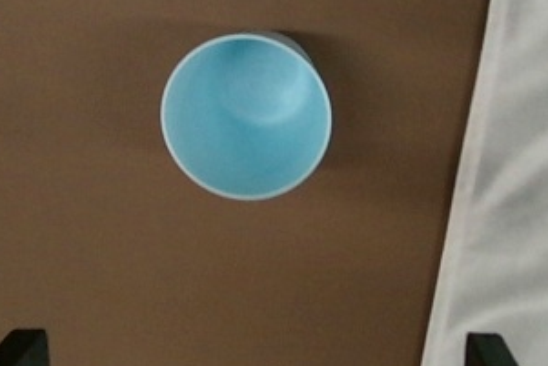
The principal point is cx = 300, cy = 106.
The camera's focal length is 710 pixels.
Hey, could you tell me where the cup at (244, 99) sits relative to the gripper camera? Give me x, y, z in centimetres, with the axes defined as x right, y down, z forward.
[-3.1, -0.4, 39.6]
